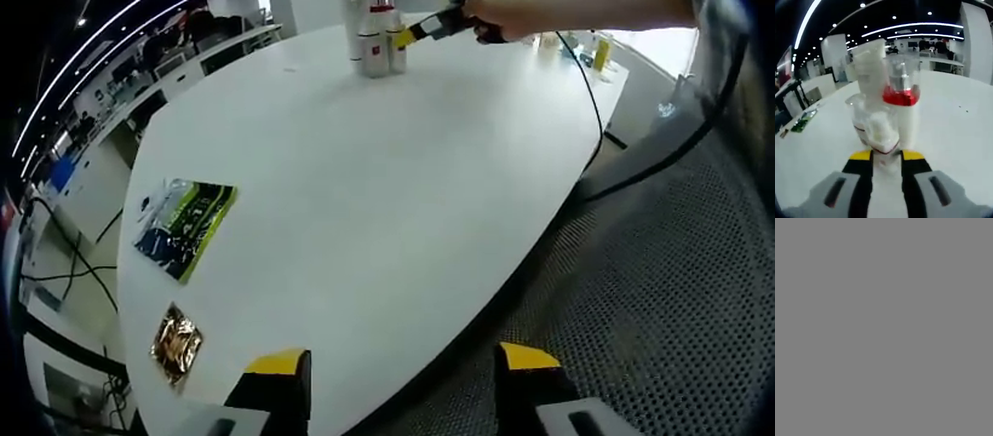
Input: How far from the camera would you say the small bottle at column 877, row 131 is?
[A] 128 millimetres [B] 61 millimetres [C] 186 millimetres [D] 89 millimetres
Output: D
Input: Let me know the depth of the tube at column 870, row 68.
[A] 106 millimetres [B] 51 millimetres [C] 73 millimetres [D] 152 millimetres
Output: A
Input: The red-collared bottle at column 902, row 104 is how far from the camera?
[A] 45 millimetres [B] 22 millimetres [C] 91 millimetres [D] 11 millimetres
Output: C
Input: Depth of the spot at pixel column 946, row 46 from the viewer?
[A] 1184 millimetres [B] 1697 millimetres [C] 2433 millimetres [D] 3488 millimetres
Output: C
